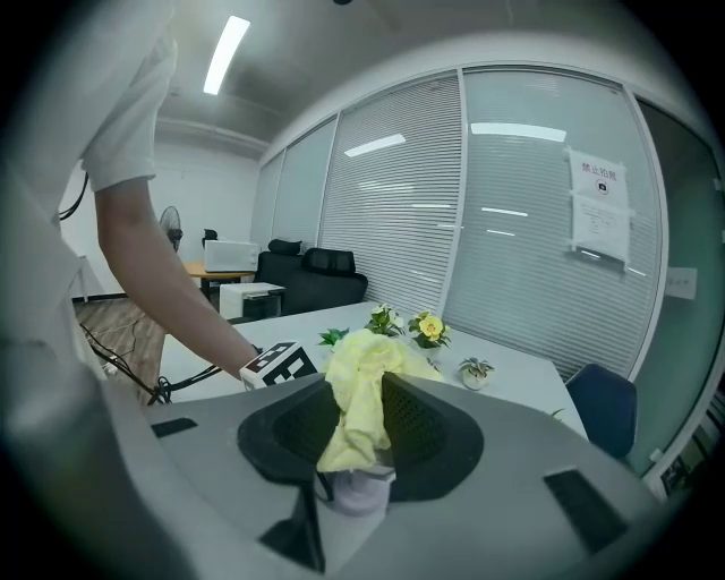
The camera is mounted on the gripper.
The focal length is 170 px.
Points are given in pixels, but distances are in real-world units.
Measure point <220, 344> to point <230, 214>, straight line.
My estimate is 3.59 metres.

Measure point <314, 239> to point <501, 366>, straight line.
My estimate is 1.57 metres.

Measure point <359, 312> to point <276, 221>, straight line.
My estimate is 1.94 metres.

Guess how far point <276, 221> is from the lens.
Somewhere near 2.05 metres.

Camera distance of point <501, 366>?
It's 0.46 metres away.

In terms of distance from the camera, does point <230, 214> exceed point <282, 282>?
Yes

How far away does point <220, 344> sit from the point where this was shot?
Depth: 0.16 metres.

